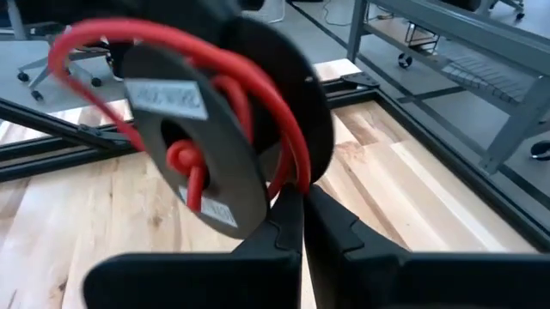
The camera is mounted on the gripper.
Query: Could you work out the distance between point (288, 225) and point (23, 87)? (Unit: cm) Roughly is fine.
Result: 299 cm
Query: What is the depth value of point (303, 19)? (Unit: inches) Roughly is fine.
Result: 127 in
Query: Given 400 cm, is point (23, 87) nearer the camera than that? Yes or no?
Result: Yes
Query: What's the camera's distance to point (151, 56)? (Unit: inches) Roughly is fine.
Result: 3 in
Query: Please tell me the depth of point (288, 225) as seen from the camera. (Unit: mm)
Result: 70 mm
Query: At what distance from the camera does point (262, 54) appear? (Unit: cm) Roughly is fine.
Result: 9 cm
